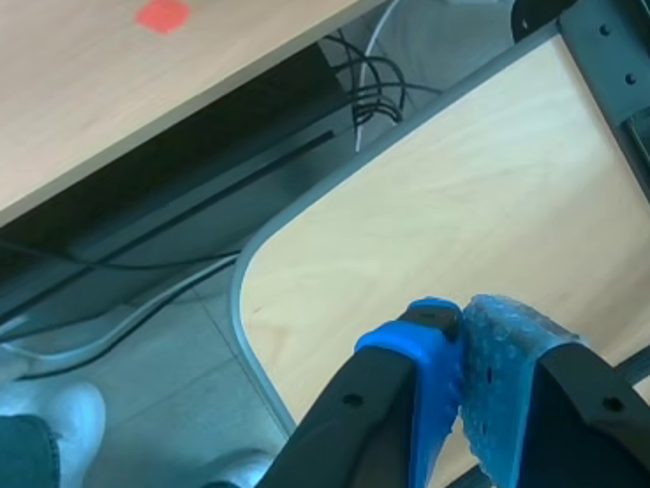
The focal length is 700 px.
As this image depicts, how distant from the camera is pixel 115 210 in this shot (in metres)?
0.571

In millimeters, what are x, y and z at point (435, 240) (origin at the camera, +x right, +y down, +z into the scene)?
(63, -2, 388)

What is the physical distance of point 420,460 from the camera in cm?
11.1

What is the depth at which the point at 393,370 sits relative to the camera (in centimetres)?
9.8

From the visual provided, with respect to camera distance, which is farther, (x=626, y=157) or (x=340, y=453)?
(x=626, y=157)

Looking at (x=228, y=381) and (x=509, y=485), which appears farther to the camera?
(x=228, y=381)

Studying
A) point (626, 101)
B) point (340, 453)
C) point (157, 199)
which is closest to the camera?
point (340, 453)

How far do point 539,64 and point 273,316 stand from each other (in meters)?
0.205

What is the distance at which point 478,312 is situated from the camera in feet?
0.408

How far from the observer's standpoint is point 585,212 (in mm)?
384

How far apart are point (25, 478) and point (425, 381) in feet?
3.494

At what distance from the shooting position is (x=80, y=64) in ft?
1.366

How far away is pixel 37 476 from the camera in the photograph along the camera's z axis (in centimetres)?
103.4

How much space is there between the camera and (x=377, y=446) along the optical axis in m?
0.086

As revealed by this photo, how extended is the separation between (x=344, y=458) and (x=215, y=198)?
58.9 cm

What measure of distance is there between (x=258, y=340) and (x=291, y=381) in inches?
1.17

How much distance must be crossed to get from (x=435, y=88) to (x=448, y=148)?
63.3 centimetres

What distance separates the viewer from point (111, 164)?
551 millimetres

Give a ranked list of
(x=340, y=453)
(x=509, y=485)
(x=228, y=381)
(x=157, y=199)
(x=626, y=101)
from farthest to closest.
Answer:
1. (x=228, y=381)
2. (x=157, y=199)
3. (x=626, y=101)
4. (x=509, y=485)
5. (x=340, y=453)

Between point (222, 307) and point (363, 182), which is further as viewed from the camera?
point (222, 307)

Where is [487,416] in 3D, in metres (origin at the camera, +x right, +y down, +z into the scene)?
(0.028, 0.030, 0.118)

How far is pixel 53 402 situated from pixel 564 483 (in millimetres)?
1168

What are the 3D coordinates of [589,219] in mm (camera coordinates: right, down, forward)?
(150, -14, 384)
